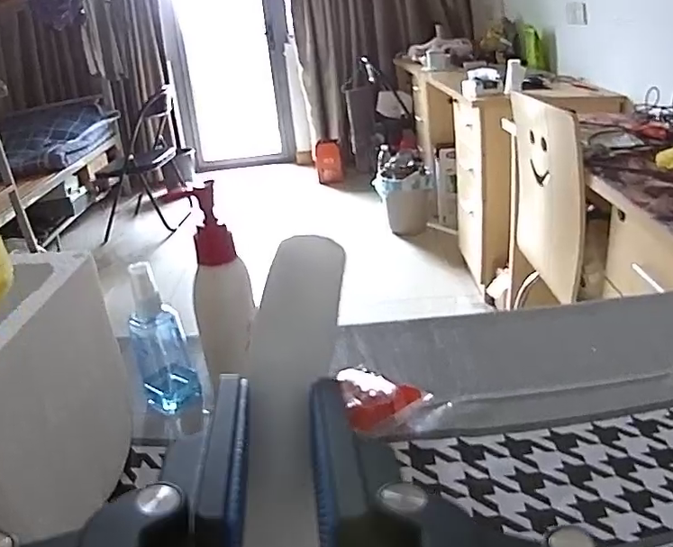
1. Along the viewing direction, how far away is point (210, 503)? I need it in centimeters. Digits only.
7.7
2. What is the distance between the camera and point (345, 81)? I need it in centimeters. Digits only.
347.9
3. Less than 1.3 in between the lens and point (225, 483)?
no
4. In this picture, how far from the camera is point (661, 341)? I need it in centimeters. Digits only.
45.2
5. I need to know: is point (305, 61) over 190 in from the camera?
no
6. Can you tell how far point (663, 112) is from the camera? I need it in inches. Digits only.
47.9
